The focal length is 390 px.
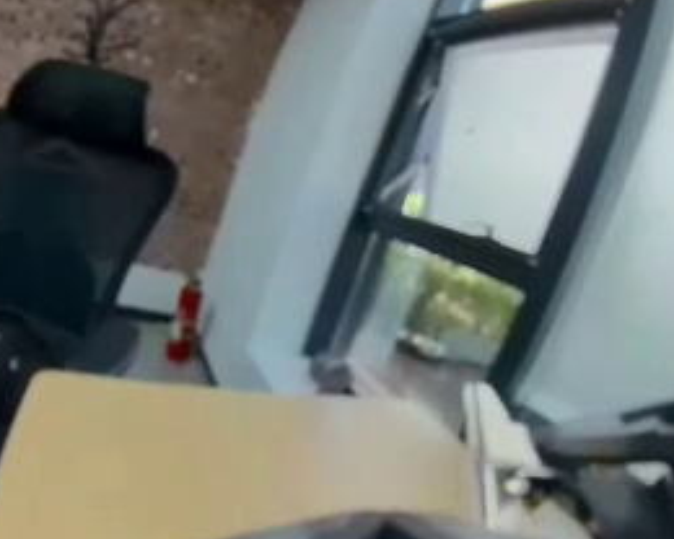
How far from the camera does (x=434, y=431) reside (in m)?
0.632

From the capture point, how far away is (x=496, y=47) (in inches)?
54.73

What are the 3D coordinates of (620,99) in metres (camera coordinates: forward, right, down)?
(0.806, 0.690, -0.447)

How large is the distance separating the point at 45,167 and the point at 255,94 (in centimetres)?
188.3

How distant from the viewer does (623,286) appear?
0.810 metres

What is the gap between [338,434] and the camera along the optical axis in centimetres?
53.3

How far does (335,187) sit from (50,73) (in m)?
1.083

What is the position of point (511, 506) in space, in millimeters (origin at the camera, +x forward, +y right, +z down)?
(185, 99, 136)

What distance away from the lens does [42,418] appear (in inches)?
14.18

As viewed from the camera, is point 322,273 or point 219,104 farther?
point 219,104

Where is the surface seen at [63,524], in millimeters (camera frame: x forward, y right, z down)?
(248, -230, 199)

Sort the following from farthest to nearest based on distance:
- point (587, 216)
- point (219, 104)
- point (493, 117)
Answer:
point (219, 104) > point (493, 117) > point (587, 216)

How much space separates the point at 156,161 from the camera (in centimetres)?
91.7

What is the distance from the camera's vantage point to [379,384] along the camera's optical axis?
1650mm

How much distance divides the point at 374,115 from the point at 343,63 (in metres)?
0.248

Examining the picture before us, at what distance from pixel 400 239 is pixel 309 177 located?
443 millimetres

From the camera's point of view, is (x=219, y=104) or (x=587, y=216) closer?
(x=587, y=216)

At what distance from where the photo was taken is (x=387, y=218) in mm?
1558

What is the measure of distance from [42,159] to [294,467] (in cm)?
91.4

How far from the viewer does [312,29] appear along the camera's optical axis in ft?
6.753

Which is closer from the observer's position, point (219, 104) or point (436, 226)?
point (436, 226)

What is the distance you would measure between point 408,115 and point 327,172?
1.402 feet

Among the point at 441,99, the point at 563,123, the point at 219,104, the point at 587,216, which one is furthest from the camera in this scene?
the point at 219,104
